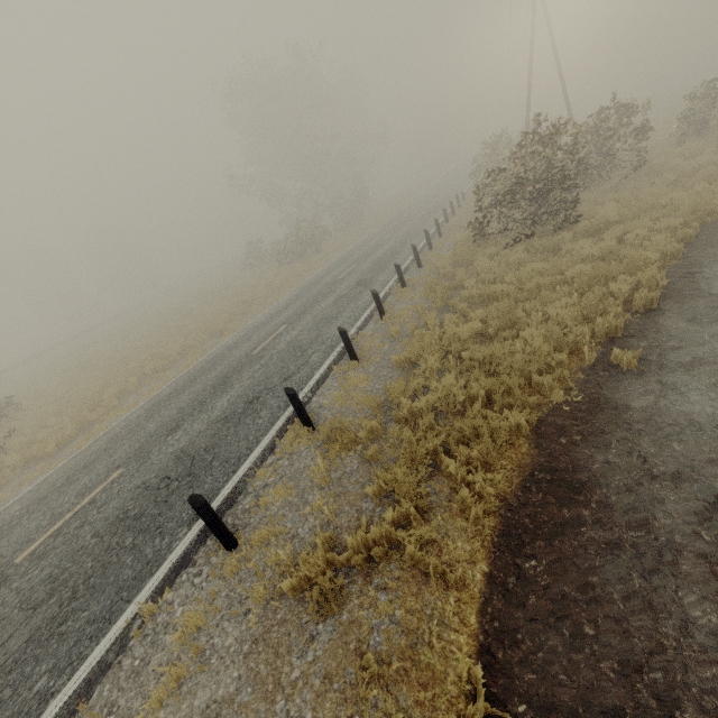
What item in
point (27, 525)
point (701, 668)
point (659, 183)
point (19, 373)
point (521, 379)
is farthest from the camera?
point (19, 373)

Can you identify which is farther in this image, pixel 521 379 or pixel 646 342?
pixel 646 342

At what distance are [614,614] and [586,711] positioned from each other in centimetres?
84

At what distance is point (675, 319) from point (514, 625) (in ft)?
20.6

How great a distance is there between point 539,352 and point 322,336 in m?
6.71

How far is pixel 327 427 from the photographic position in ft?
20.2

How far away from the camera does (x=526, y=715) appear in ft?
9.56

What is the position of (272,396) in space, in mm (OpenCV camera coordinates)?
(-2151, 930, 8883)

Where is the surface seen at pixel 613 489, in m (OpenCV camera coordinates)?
(3.02, 1.55, 4.27)

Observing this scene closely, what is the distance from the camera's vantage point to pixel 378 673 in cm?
336

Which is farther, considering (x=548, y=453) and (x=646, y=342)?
(x=646, y=342)

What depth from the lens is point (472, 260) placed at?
1318 cm

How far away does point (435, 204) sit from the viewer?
98.6 feet

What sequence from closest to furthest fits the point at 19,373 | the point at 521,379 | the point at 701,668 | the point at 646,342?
the point at 701,668 < the point at 521,379 < the point at 646,342 < the point at 19,373

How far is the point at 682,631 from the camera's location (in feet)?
9.95

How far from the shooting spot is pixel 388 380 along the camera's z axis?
7.93 m

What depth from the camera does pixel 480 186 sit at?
13.2 metres

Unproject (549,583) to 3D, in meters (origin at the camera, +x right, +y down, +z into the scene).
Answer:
(1.94, 2.29, 3.66)

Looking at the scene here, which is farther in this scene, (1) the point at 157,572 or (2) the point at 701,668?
(1) the point at 157,572
